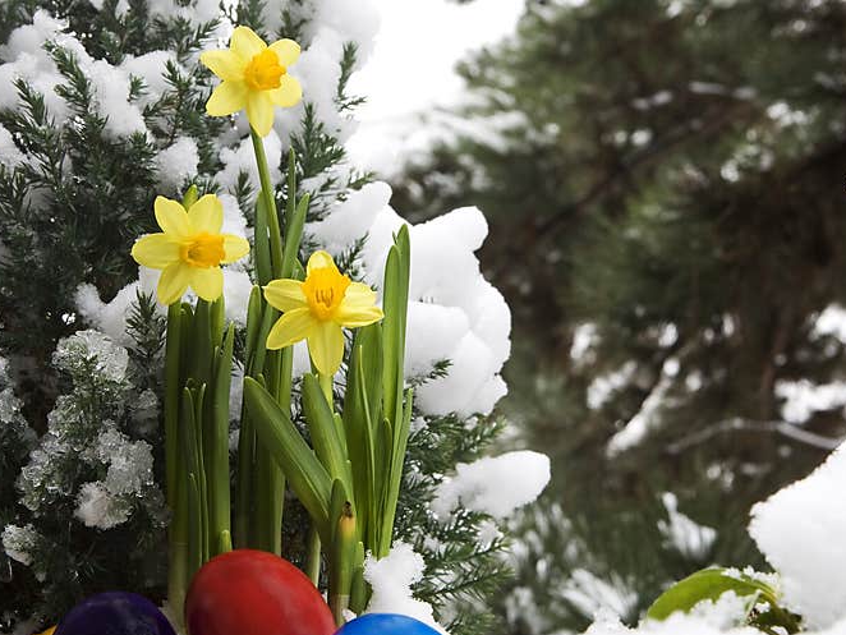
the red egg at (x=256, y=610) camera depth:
24 inches
